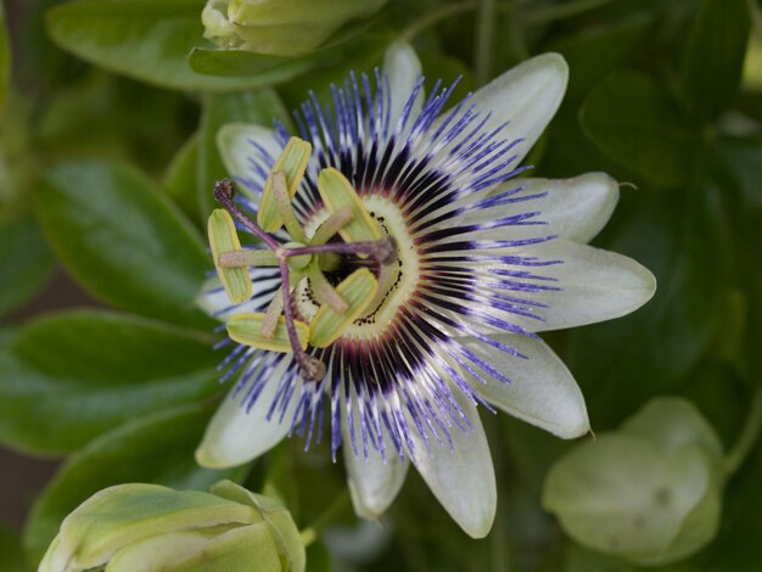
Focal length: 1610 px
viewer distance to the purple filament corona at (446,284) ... 269 mm
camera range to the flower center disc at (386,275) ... 263 mm
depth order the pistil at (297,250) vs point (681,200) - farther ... point (681,200)
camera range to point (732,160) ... 300 mm
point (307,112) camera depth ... 294 mm
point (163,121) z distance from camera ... 372 mm
